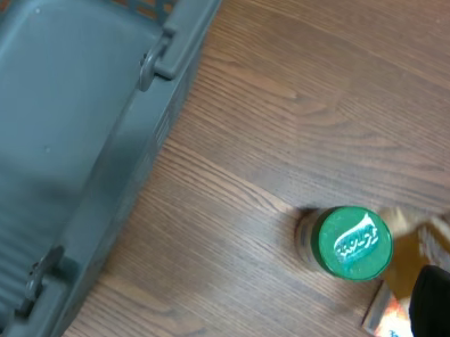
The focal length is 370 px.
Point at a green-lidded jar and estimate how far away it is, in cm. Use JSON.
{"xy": [342, 232], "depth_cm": 32.6}
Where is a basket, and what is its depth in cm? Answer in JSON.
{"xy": [13, 56], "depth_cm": 44.3}
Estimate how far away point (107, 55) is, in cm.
44.1
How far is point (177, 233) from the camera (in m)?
0.413
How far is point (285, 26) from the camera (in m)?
0.456
